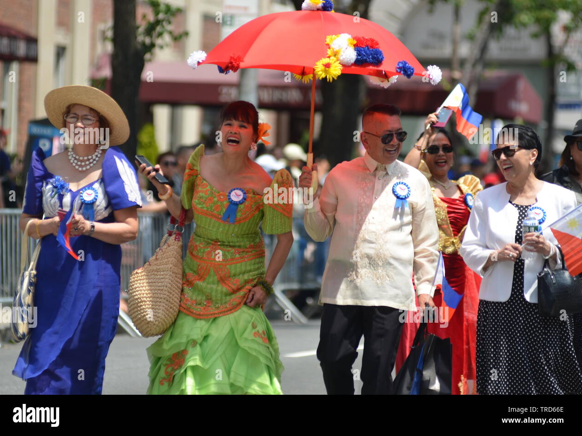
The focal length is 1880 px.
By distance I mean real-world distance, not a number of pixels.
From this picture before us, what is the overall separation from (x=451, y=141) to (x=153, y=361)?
3540mm

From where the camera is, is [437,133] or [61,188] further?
[437,133]

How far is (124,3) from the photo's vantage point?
21325 millimetres

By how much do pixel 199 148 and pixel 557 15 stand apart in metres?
37.0

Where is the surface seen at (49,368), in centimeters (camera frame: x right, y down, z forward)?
(-132, 82, 1022)

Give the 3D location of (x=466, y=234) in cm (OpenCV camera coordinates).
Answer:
(103, 10, 1104)

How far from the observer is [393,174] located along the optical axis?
1112 cm

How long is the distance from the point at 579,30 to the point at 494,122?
12406 mm

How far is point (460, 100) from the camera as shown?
41.3ft

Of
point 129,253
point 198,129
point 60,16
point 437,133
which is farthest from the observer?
point 198,129

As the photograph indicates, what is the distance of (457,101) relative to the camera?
12.5 meters

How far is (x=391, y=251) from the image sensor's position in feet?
35.5

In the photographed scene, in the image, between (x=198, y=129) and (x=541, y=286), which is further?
(x=198, y=129)

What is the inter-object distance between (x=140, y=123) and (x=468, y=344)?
101 feet

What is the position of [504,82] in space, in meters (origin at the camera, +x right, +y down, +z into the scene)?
(4.40, -2.81, 38.79)

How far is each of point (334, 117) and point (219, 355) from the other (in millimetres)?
19374

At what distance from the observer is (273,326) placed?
900 inches

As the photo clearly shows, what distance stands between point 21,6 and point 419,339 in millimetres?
28950

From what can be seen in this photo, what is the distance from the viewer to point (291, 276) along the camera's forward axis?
965 inches

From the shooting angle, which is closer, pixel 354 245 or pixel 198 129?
pixel 354 245

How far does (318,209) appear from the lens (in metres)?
11.0

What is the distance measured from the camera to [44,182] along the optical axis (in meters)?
10.6

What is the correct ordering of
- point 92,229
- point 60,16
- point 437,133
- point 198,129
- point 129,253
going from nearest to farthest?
point 92,229, point 437,133, point 129,253, point 60,16, point 198,129
